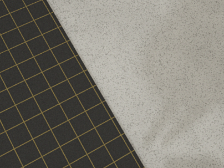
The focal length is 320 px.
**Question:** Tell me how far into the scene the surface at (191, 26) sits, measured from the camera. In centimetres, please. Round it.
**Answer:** It's 30 centimetres away.

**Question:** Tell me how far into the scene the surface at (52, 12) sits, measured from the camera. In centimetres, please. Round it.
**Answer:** It's 29 centimetres away.

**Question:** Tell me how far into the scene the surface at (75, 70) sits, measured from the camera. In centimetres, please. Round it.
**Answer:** It's 27 centimetres away.

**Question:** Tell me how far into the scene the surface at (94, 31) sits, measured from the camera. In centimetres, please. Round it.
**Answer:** It's 29 centimetres away.

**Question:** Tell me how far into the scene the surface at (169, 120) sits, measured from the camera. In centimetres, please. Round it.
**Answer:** It's 27 centimetres away.

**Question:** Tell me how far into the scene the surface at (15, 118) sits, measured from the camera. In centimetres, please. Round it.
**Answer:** It's 25 centimetres away.

